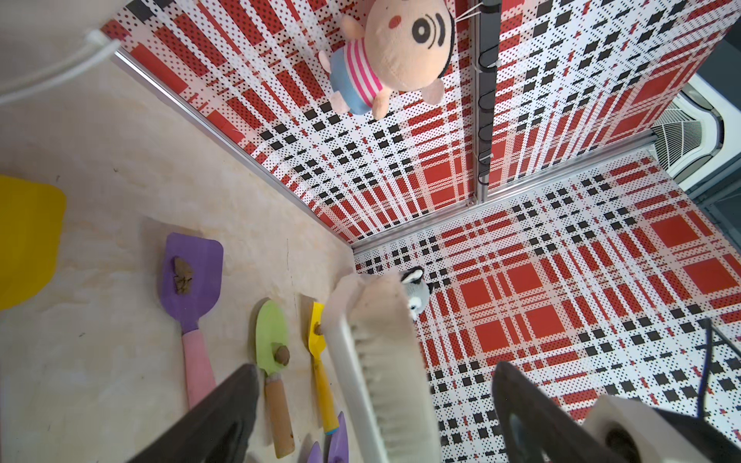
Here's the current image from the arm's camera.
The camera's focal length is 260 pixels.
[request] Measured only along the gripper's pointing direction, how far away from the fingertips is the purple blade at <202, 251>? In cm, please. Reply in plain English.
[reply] The remaining forward travel before the fingers are even with the purple blade at <202, 251> is 20.5 centimetres.
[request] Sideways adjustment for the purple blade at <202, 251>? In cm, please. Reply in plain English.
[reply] The side offset from the fingertips to the purple blade at <202, 251> works out to 20.7 centimetres to the left.
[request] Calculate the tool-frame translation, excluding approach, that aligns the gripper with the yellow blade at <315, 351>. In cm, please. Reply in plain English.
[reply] The sideways and vertical offset from the gripper's axis to the yellow blade at <315, 351> is 11.0 centimetres to the left and 32.0 centimetres down.
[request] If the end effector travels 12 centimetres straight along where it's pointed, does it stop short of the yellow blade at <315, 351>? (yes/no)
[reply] yes
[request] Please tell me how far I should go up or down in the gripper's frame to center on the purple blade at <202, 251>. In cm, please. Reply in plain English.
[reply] The TCP, moving up or down in the gripper's own frame to center on the purple blade at <202, 251>, needs to go 7.6 centimetres down.
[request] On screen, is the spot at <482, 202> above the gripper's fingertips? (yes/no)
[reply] Yes.
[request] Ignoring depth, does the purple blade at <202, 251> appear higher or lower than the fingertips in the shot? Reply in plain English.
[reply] In the shot, the purple blade at <202, 251> appears higher than the fingertips.
